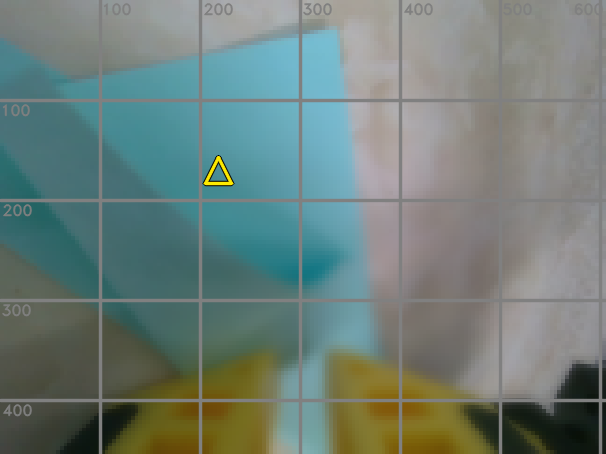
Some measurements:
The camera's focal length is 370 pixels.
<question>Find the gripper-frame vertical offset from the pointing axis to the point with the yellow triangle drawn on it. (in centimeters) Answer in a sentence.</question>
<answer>Offset is 5 centimeters up.</answer>
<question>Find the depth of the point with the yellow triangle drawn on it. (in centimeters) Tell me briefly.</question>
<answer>Depth: 7 centimeters.</answer>
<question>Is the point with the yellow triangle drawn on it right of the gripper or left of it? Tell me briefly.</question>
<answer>Confirmed: left.</answer>
